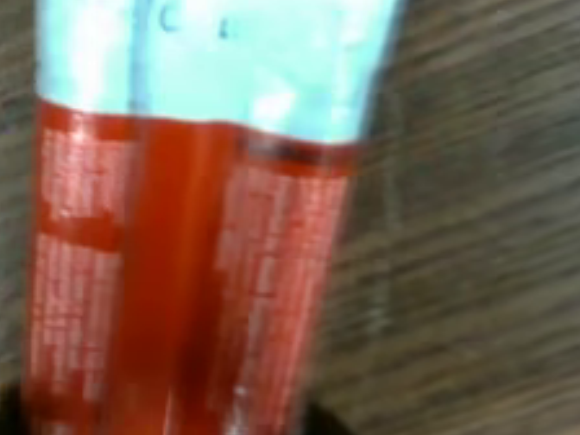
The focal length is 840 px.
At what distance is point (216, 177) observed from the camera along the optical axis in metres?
0.076

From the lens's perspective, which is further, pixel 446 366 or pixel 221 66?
pixel 446 366

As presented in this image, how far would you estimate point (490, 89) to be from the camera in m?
0.084

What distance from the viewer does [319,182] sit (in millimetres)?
77

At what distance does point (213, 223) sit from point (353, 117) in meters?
0.016

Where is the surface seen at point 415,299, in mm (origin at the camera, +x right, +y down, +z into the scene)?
(13, 8, 93)

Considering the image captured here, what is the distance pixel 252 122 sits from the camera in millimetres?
74

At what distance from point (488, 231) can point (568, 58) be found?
19 mm

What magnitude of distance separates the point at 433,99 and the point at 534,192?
0.015m

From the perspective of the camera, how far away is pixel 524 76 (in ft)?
0.276

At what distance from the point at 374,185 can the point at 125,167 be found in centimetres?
2.6

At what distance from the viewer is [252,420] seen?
8.8 cm

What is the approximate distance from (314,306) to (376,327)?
0.012 meters

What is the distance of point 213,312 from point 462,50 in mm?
34

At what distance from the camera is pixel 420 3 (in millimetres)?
80

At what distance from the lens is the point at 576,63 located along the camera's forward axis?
8.4 centimetres

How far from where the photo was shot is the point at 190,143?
75 mm

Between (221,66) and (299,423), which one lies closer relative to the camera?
(221,66)

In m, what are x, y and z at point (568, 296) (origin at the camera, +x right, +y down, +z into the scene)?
(0.029, 0.008, 0.095)

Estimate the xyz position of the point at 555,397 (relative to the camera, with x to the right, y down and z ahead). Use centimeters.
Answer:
(2.9, 2.0, 10.1)
